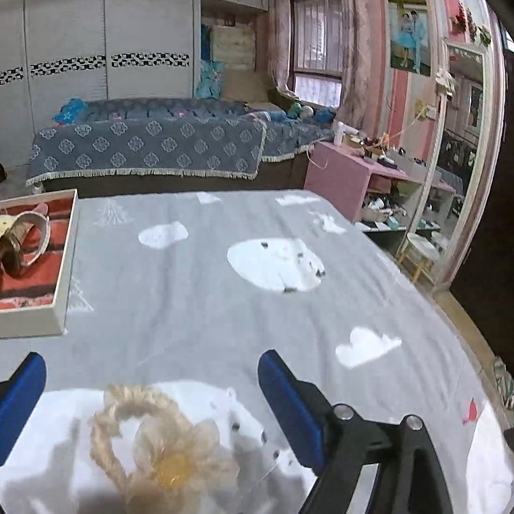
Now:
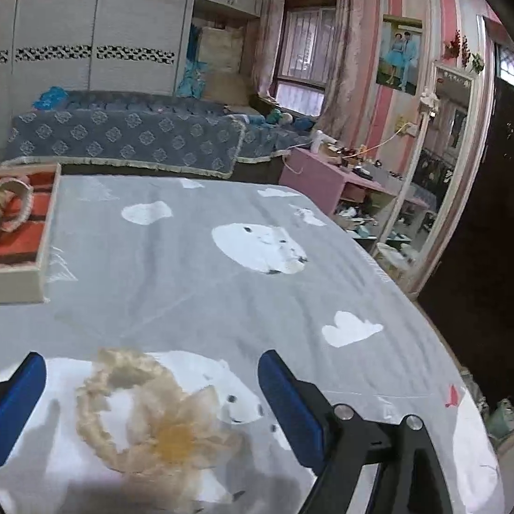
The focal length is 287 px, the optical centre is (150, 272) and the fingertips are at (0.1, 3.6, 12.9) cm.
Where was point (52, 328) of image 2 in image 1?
[71, 359]
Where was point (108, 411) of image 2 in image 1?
[119, 438]
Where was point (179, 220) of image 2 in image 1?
[194, 241]
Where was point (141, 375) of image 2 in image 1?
[148, 406]
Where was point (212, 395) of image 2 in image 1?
[213, 426]
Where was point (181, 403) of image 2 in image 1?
[184, 433]
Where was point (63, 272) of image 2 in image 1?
[80, 302]
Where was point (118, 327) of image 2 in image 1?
[132, 357]
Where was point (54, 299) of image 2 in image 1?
[72, 330]
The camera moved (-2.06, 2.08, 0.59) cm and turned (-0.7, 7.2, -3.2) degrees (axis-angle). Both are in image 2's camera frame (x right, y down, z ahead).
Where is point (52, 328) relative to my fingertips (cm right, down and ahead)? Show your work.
Match in image 1: (71, 359)
Lens distortion: small
With the camera's turn undone = (71, 359) rotated by (0.7, -7.2, 3.2) degrees = (26, 353)
Disparity in x = 26 - 52 = -26 px
Pixels from centre = 26 - 150 = -124 px
Depth = (focal length · move right - pixels from centre · move ahead) / disparity = (287 · (-2.06) - (-124) · 0.59) / (-26) = (-591.22 - (-73.16)) / (-26) = -518.06 / (-26) = 19.9 cm
Right of the camera ≈ -7.2 cm
Down from the camera ≈ 4.1 cm
From the fingertips = (right, down, depth) - fingertips = (-7.2, 4.1, 19.9) - (0.1, 3.6, 12.9) = (-7.3, 0.5, 7.0) cm
Would closing now pinch that exact spot? no
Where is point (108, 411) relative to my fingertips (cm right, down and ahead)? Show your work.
Match in image 1: (119, 438)
Lens distortion: large, but it mostly cancels out here
With the camera's turn undone = (119, 438) rotated by (0.7, -7.2, 3.2) degrees = (73, 434)
Disparity in x = 73 - 108 = -35 px
Pixels from centre = 73 - 150 = -77 px
Depth = (focal length · move right - pixels from centre · move ahead) / disparity = (287 · (-2.06) - (-77) · 0.59) / (-35) = (-591.22 - (-45.43)) / (-35) = -545.79 / (-35) = 15.6 cm
Right of the camera ≈ -2.5 cm
Down from the camera ≈ 8.3 cm
From the fingertips = (right, down, depth) - fingertips = (-2.5, 8.3, 15.6) - (0.1, 3.6, 12.9) = (-2.6, 4.7, 2.7) cm
Would closing now pinch that exact spot? no
